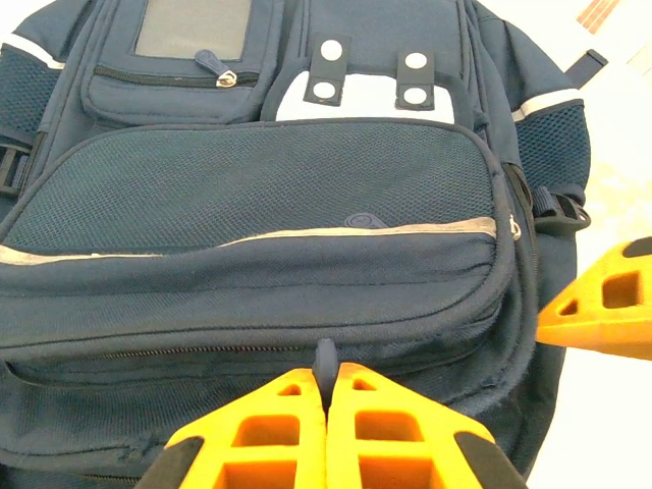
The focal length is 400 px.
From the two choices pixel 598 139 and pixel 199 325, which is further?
pixel 598 139

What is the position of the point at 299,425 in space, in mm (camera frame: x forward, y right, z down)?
(70, -4, 32)

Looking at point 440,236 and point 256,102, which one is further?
point 256,102

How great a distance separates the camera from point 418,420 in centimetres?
6.8

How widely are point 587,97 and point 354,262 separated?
40.9 centimetres

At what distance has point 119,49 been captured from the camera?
26.8cm

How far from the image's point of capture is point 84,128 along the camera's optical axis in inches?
9.68

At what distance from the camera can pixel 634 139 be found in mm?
393

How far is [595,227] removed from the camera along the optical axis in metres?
0.340

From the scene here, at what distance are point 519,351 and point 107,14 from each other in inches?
12.97

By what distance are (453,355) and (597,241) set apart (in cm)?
27.8

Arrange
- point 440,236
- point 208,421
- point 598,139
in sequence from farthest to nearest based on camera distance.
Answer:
point 598,139, point 440,236, point 208,421

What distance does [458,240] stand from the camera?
0.140 m

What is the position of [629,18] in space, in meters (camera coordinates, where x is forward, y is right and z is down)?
(0.475, 0.370, -0.269)

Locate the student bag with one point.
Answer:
(266,195)

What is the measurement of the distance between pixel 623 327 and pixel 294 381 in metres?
0.098

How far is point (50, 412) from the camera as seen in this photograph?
0.157 metres

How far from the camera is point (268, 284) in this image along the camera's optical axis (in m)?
0.143
